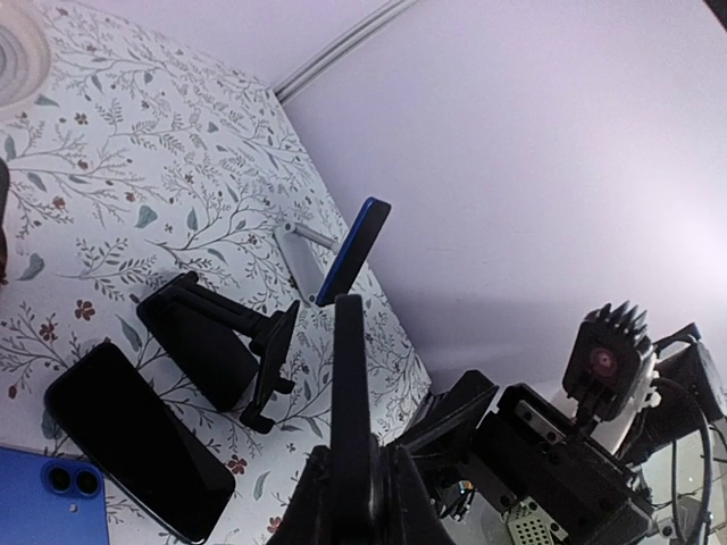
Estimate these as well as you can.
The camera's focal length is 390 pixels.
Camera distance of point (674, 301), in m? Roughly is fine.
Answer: around 0.56 meters
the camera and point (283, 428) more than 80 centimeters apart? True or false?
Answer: false
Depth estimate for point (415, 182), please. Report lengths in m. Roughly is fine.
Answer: around 0.73 meters
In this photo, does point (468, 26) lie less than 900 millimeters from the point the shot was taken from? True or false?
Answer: true
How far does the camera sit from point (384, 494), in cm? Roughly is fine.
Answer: around 7 centimeters
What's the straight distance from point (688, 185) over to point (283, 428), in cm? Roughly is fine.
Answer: around 77 centimeters
